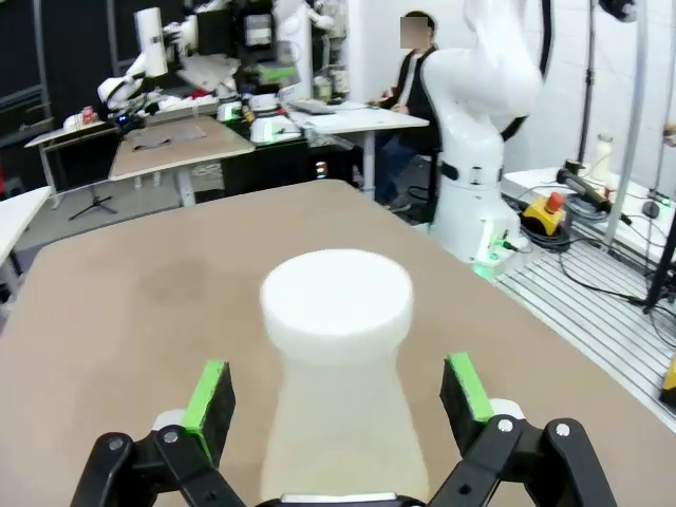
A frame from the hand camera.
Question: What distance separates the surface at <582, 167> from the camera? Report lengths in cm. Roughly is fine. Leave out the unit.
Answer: 103

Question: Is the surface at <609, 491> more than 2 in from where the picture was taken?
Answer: Yep.

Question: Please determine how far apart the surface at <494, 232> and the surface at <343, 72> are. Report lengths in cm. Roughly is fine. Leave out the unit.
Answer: 389

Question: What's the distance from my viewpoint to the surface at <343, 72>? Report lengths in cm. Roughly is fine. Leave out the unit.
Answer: 396

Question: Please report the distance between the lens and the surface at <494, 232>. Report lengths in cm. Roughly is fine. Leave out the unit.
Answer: 67

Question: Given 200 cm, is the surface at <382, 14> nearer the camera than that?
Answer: Nope.

